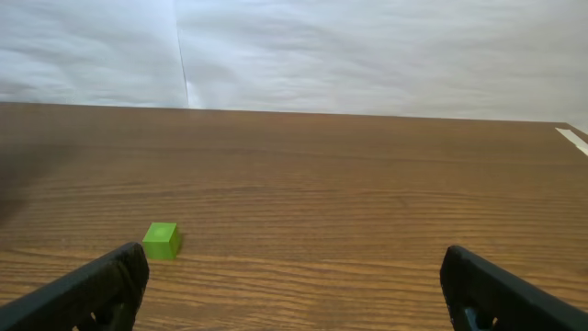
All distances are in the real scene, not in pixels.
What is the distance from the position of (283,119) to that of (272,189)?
0.225 meters

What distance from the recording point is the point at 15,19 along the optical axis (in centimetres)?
55.2

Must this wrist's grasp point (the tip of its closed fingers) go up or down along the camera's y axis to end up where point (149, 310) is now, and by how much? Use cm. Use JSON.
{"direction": "down", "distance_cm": 9.2}

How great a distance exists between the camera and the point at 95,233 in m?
0.334

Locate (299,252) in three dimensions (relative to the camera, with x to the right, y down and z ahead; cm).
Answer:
(0.8, 8.9, 31.9)

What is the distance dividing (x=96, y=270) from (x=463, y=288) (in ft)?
0.333

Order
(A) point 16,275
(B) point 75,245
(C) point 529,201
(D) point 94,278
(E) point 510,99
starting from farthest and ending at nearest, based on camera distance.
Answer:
(E) point 510,99
(C) point 529,201
(B) point 75,245
(A) point 16,275
(D) point 94,278

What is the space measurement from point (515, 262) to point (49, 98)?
856mm

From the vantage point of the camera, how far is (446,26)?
1.734 feet

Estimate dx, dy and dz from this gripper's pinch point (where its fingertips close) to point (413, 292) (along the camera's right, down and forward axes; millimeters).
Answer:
(114, 86, 182)

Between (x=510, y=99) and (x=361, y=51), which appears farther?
(x=510, y=99)

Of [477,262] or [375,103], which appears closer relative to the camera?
[477,262]

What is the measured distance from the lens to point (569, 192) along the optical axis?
1.382 feet

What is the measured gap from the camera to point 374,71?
1.900ft

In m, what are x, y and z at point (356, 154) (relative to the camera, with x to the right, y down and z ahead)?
(0.104, -0.022, 0.492)

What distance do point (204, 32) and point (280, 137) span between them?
241 mm

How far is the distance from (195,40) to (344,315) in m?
0.525

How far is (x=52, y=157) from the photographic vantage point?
0.462 metres

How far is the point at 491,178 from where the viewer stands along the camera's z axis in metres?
0.445

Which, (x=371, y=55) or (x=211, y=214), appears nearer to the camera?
(x=211, y=214)

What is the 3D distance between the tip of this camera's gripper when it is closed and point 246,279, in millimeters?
208

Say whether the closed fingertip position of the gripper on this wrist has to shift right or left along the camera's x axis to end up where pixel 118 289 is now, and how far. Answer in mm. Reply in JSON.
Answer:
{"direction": "left", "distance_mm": 49}

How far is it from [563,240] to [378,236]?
21.4cm

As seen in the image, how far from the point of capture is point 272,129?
0.565m

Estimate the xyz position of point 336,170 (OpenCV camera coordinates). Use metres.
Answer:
(0.067, 0.003, 0.454)

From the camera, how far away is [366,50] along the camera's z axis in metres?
0.558

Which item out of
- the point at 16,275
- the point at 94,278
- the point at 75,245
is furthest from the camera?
the point at 75,245
